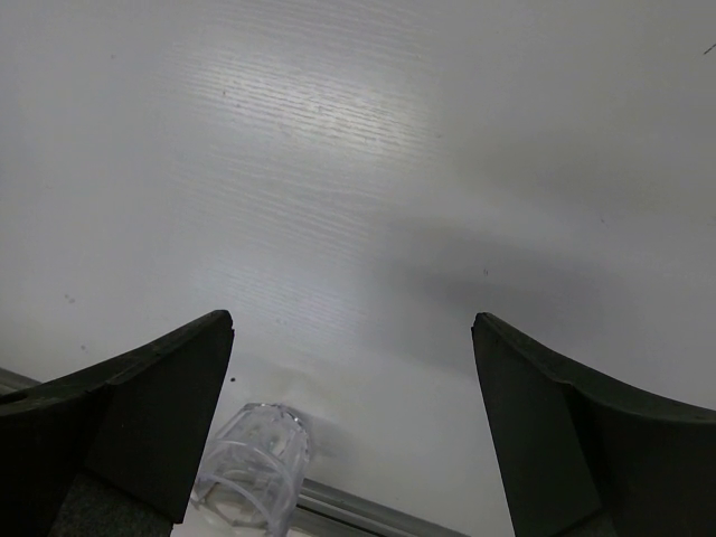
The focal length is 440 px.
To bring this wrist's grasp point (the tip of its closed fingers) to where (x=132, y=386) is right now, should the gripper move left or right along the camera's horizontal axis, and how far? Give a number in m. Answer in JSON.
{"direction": "left", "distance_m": 0.042}

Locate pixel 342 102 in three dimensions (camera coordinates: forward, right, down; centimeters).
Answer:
(25.7, -1.5, -9.5)

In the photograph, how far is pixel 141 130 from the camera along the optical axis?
0.935ft

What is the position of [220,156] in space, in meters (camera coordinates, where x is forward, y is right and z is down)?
(0.279, -0.094, -0.070)

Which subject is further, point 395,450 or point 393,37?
point 395,450

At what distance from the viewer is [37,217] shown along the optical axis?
318mm

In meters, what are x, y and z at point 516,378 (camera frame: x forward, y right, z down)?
(0.106, 0.036, 0.028)

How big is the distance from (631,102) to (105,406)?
0.871 ft

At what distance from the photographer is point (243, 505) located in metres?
0.273

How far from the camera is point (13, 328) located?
348mm

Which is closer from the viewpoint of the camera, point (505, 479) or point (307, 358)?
point (505, 479)

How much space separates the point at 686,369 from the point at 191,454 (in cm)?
28.2

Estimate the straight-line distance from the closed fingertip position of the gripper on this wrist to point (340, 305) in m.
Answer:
0.145

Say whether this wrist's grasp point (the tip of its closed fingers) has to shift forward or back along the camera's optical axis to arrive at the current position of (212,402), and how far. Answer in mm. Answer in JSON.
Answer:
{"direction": "back", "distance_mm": 19}

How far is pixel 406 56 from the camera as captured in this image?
0.243m

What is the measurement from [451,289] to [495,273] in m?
0.028

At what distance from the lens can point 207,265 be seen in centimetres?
30.3

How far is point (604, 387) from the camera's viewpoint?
0.271 ft

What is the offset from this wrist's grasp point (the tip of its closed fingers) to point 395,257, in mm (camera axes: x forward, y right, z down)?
(128, 23, -24)

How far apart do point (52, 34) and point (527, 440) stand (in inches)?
13.95

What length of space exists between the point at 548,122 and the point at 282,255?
0.179 m

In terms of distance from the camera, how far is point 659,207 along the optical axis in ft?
0.794

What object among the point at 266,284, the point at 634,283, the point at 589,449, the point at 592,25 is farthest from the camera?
the point at 266,284

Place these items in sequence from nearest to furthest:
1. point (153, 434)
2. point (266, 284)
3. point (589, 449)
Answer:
point (589, 449), point (153, 434), point (266, 284)

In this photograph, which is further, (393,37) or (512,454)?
(393,37)

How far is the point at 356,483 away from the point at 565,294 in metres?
0.205

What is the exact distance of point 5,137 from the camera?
0.306 metres
